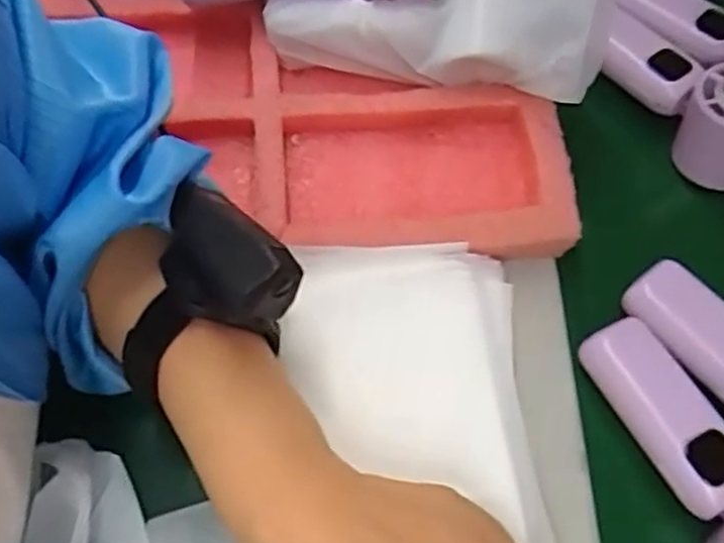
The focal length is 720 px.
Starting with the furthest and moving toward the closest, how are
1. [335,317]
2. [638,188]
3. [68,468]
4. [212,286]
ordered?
1. [638,188]
2. [335,317]
3. [68,468]
4. [212,286]

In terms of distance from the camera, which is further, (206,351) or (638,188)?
(638,188)

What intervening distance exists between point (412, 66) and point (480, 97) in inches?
1.71

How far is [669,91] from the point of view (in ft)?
1.362

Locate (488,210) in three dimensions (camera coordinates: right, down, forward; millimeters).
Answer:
(68, -33, 387)

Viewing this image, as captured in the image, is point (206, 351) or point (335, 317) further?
point (335, 317)

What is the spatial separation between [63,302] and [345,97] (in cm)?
19.1

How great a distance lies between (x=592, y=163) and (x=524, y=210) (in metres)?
0.141

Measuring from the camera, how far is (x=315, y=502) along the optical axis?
280 mm

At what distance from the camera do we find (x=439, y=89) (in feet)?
1.361

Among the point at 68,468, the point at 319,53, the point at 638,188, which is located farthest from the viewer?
the point at 638,188

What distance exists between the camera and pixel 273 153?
1.355 feet

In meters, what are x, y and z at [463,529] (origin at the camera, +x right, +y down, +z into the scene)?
(0.040, 0.100, 0.289)

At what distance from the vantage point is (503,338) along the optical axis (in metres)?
0.376

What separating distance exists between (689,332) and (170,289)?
0.844 ft

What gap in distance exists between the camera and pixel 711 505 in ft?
1.115

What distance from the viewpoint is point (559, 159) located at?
1.296 ft

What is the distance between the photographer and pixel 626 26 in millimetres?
443

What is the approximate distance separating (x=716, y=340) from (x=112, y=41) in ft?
1.079

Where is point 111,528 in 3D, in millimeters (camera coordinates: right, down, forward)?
(-111, 113, 329)

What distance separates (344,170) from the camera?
0.417m

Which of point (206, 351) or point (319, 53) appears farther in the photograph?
point (319, 53)

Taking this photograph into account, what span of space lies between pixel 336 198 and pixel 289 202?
27 millimetres
